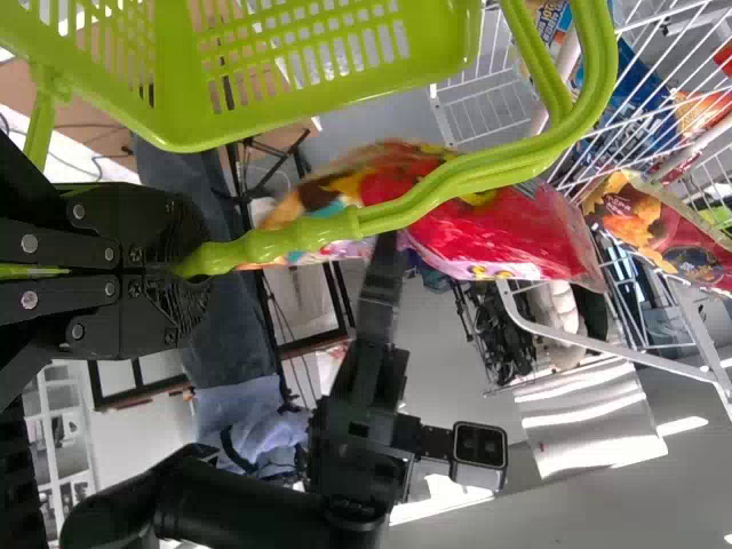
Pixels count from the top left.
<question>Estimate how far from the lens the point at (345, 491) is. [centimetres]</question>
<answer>I'd estimate 33 centimetres.</answer>
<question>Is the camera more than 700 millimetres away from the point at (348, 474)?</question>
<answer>No.</answer>
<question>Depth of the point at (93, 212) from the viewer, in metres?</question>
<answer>About 0.14 metres.</answer>
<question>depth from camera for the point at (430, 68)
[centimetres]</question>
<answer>Somewhere near 31 centimetres.</answer>
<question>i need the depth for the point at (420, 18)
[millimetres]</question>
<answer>Close to 300 millimetres.</answer>
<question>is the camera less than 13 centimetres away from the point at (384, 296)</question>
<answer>No.</answer>
